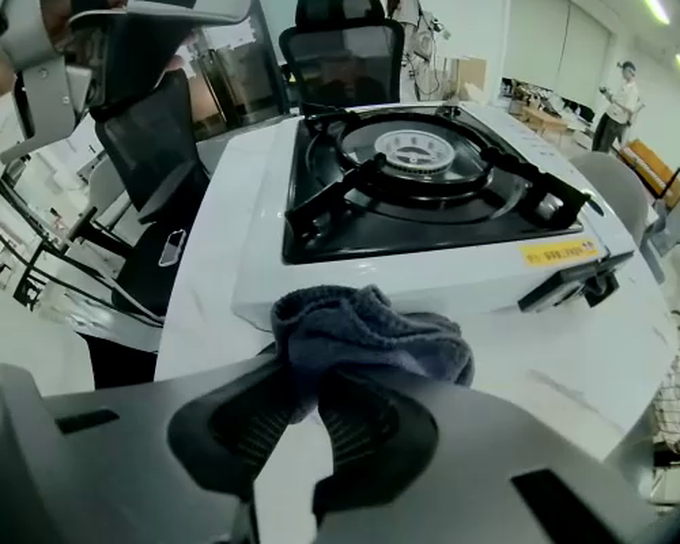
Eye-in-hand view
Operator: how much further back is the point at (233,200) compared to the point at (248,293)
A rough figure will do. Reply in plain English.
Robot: Roughly 0.17m.
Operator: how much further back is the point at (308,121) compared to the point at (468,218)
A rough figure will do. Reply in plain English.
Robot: Roughly 0.08m.
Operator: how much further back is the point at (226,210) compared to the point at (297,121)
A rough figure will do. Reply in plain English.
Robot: Roughly 0.06m.
